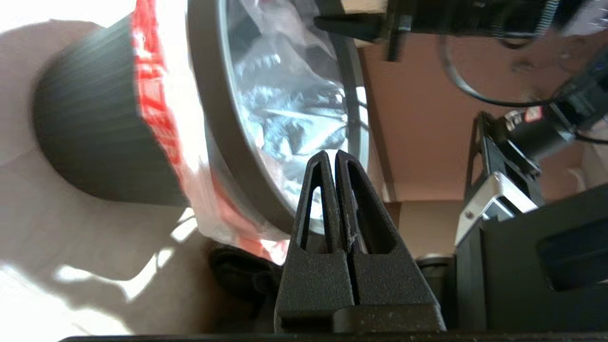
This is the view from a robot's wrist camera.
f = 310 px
the camera and the spot at pixel x=413, y=46 less than 2000 mm apart?
[A] No
[B] Yes
=> [B]
Which sits in front relative to the camera, the spot at pixel x=122, y=165 or the spot at pixel x=450, y=105?
[A] the spot at pixel x=122, y=165
[B] the spot at pixel x=450, y=105
=> [A]
How far from the camera would you say the spot at pixel x=489, y=222 is?
[A] 214 mm
[B] 134 mm
[C] 343 mm
[D] 548 mm
=> [C]
What's the distance from my viewpoint to the spot at pixel x=208, y=284?
[A] 514 mm
[B] 943 mm
=> [A]
Tell me how far it is between the spot at pixel x=489, y=222 and the spot at pixel x=88, y=26.
[A] 993 mm
[B] 521 mm
[C] 273 mm
=> [B]
So is the spot at pixel x=88, y=26 further from the camera than 900 mm, would you say?
[A] Yes
[B] No
=> [B]
distance from the spot at pixel x=208, y=284 to the spot at pixel x=450, y=105?
[A] 488 mm
[B] 969 mm
=> [B]
